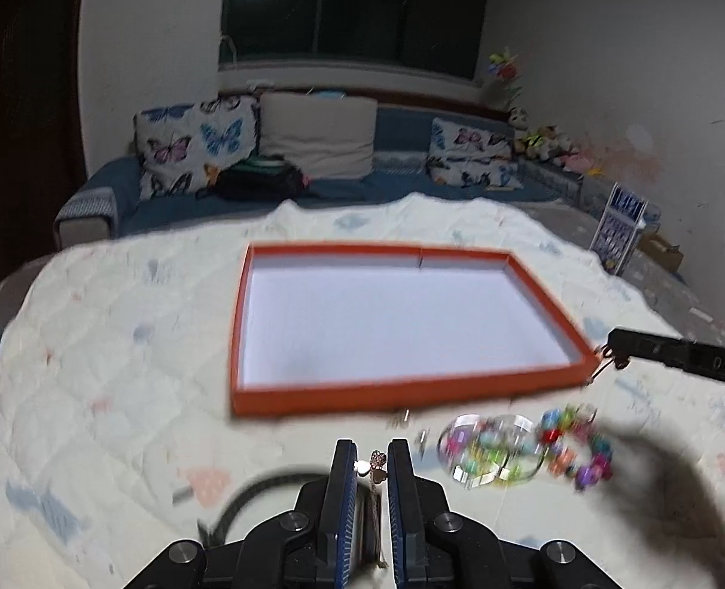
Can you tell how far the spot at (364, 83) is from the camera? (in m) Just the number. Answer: 2.4
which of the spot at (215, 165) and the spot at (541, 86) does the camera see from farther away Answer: spot at (541, 86)
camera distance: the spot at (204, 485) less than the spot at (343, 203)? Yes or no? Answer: yes
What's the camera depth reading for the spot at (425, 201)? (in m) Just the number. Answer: 0.6
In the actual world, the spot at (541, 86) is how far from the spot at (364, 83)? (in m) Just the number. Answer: 1.3
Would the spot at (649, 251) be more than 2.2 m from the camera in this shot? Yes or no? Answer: no
